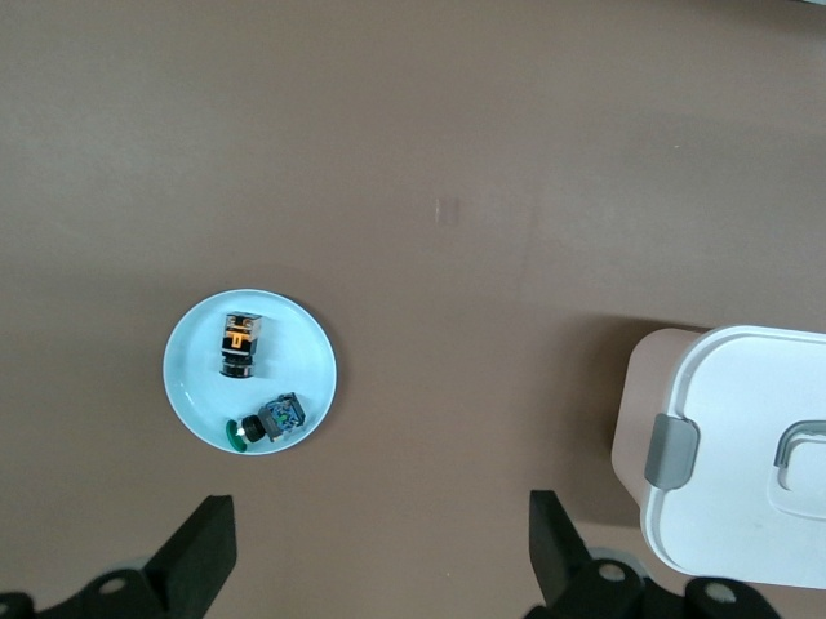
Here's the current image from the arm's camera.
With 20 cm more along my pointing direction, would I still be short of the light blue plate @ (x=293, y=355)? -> yes
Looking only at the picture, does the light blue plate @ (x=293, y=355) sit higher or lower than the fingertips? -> higher
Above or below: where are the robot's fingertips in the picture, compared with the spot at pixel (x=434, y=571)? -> above
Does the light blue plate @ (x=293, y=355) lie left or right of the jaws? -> left
